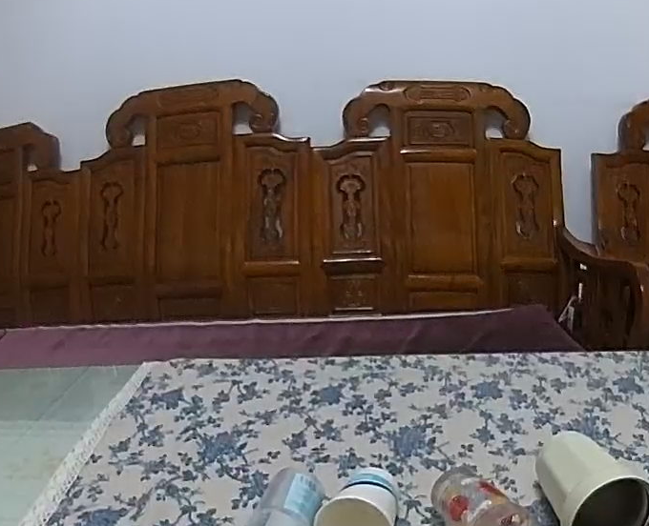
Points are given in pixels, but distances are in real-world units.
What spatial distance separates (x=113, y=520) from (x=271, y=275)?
1.117 metres

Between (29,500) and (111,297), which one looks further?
(111,297)

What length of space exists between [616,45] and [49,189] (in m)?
1.779

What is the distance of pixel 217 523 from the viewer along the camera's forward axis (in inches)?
21.12

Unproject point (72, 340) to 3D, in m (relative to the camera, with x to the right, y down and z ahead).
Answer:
(-0.698, 0.188, 1.503)

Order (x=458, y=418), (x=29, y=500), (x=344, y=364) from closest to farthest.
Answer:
1. (x=29, y=500)
2. (x=458, y=418)
3. (x=344, y=364)

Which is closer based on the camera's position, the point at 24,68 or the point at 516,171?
the point at 516,171

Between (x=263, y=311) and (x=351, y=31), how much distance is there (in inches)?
33.19

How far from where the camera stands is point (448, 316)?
151.8 centimetres

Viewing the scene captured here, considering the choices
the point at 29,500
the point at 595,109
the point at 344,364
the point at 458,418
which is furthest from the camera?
the point at 595,109

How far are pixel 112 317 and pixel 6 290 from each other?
41.2cm

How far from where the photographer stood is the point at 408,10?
1.592 metres

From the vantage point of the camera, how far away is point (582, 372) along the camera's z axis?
868mm

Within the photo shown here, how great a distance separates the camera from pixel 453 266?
1.594 m

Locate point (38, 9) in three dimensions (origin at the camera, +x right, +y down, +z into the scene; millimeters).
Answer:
(-954, -885, 1669)

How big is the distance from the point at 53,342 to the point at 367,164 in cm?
99.5

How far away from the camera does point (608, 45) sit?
154.7 cm

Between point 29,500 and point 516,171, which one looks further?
point 516,171

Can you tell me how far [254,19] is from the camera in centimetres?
163.1

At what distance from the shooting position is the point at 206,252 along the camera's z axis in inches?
65.22

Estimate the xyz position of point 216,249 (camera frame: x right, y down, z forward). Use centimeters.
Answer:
(-30.7, -4.4, 165.4)

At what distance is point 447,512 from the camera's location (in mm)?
482

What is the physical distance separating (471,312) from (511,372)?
682 millimetres
